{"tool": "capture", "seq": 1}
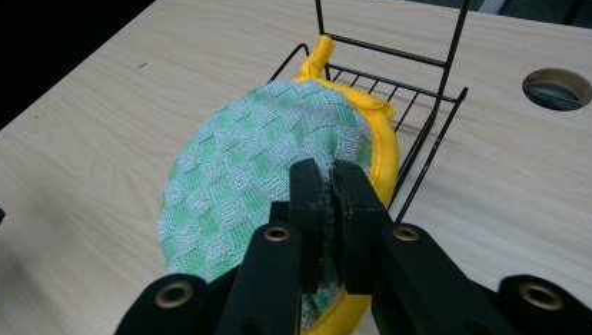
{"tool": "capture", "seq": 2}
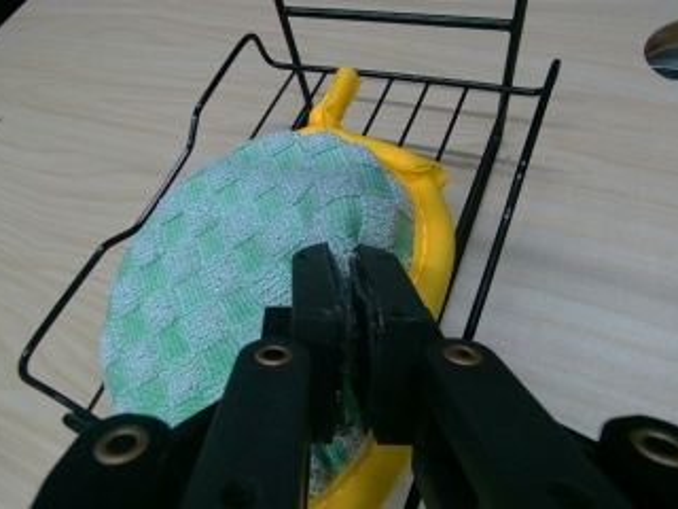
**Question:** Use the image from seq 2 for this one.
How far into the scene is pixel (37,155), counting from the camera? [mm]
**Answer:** About 306 millimeters

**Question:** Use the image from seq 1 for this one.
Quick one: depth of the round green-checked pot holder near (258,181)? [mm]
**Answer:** About 124 millimeters

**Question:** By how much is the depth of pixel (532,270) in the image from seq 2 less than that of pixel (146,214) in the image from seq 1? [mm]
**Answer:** 87 millimeters

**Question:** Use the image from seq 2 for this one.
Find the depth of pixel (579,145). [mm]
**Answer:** About 223 millimeters

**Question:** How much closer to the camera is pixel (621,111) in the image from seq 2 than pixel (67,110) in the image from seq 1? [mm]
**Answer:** 167 millimeters

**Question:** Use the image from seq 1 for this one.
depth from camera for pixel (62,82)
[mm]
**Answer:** About 434 millimeters

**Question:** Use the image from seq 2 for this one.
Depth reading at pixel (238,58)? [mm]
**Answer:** About 310 millimeters

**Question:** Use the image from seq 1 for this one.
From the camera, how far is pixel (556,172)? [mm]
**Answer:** About 226 millimeters

